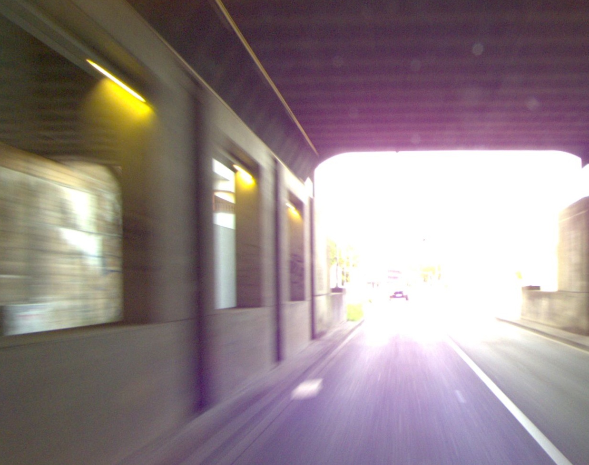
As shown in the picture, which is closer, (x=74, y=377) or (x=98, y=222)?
(x=74, y=377)

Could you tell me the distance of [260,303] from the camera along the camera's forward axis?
7379 millimetres

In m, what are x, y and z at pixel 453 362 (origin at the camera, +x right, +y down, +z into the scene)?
(3.24, 2.63, 8.16)

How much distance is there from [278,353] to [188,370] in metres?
3.37

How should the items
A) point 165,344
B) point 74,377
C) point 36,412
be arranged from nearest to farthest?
1. point 36,412
2. point 74,377
3. point 165,344

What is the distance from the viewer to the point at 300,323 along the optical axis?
32.5 ft

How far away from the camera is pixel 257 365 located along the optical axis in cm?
687

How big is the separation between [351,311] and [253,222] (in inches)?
542

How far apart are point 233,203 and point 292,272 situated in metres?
3.32

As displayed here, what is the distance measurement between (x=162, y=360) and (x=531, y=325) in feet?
42.3

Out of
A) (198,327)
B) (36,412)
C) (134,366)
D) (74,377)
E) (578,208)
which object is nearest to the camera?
(36,412)

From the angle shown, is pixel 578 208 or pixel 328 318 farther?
pixel 328 318

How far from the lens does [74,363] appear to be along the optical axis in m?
3.42

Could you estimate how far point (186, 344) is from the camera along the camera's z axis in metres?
5.18

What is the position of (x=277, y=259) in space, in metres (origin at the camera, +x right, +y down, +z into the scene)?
(-0.24, 0.54, 8.47)

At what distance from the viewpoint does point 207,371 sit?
17.1 ft

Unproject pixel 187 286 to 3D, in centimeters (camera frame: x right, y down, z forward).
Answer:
(-114, 64, 528)

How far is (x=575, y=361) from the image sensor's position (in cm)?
761

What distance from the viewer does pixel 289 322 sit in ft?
29.2

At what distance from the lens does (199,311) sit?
538 centimetres

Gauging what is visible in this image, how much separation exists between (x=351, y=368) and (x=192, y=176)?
16.6 feet

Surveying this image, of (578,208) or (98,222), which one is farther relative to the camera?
(578,208)

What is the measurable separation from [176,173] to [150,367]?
6.85ft
